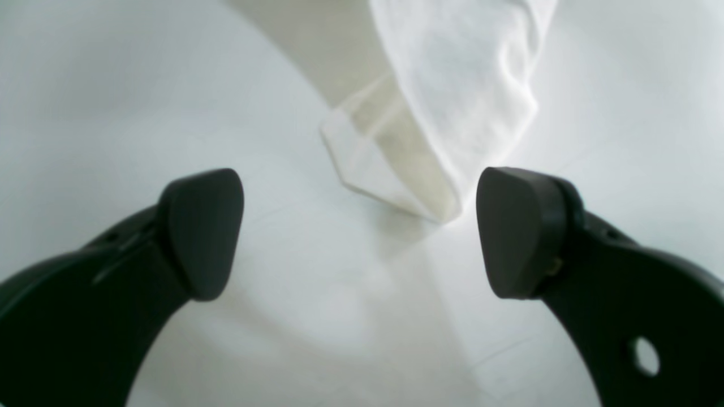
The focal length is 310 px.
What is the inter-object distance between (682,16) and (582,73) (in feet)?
0.276

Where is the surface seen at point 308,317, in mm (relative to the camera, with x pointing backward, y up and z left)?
(-158, -57, 31)

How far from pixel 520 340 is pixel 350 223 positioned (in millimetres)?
101

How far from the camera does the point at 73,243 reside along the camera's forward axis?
18.9 cm

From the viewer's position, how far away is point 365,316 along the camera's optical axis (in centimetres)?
15.6

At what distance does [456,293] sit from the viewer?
6.19 inches

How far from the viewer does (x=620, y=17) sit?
202mm

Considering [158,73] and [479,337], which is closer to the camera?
[479,337]

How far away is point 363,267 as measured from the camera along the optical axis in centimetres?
16.4

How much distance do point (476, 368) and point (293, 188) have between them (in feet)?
0.438

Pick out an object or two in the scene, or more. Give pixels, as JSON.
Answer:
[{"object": "T-shirt", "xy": [453, 84]}]

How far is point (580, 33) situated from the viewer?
0.650ft

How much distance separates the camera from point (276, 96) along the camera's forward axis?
0.670ft

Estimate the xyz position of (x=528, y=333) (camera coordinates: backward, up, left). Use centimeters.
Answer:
(-14.6, -6.0, -7.6)

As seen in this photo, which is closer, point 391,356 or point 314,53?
point 391,356

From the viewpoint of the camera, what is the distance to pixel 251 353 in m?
0.157

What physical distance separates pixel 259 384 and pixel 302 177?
0.366 ft

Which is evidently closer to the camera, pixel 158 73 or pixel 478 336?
pixel 478 336
